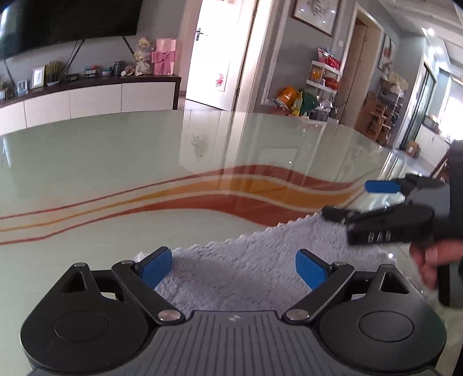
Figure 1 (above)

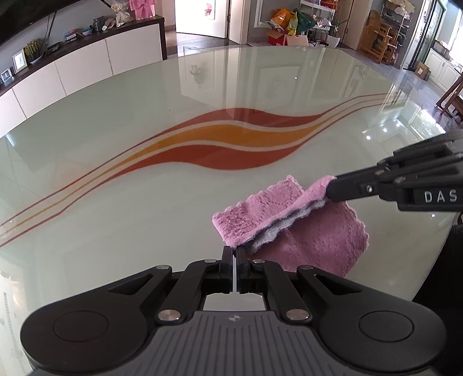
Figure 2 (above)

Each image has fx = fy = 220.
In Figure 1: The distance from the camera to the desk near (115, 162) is 0.248 meters.
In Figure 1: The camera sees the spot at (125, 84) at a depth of 1.182 meters.
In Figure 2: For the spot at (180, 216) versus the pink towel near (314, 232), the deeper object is the spot at (180, 216).
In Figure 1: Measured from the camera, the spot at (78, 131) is 0.312 meters away.
